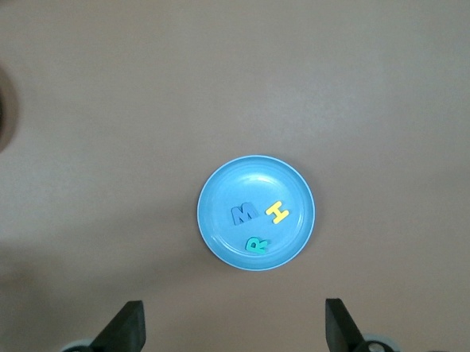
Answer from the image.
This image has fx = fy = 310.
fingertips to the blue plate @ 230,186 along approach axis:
0.369 m
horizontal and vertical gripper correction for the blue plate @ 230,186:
Left 0.030 m, then up 0.027 m
